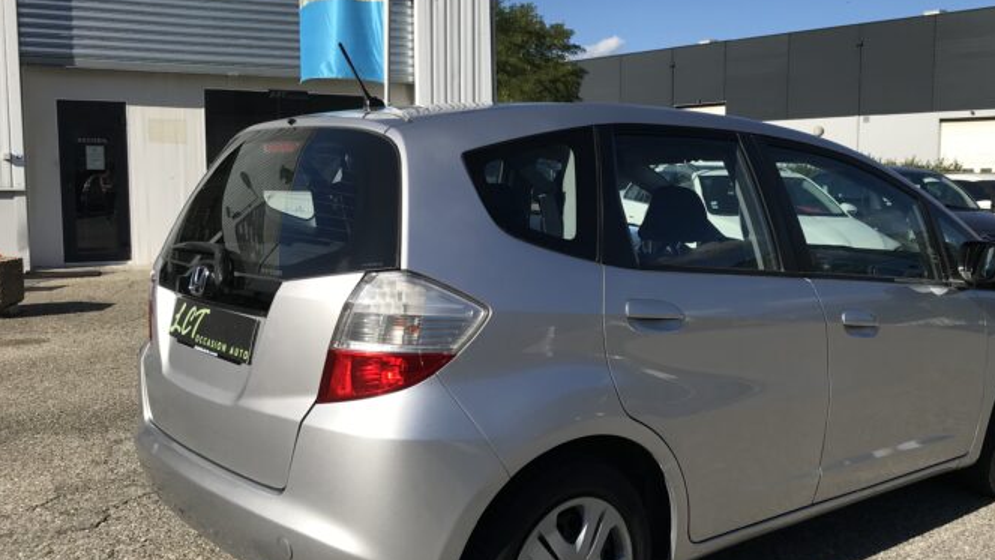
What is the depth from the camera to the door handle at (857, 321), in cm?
298.0
